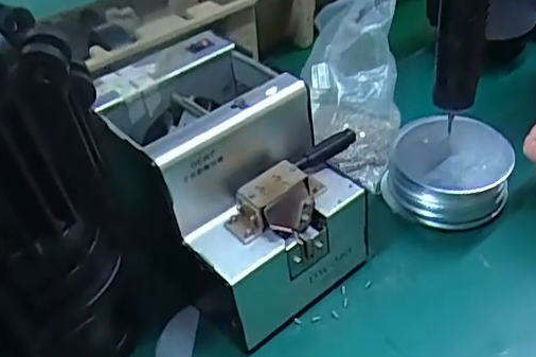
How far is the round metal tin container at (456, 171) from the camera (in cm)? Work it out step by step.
Edges: (385, 172), (512, 171)
Physical size ≈ 11.0 cm
Apparent size = √((512 - 385)² + (172 - 171)²) = 127 px
Focal length ≈ 600 px
Depth = focal length · physical size / apparent size = 600 · 11.0 / 127 = 52.0 cm
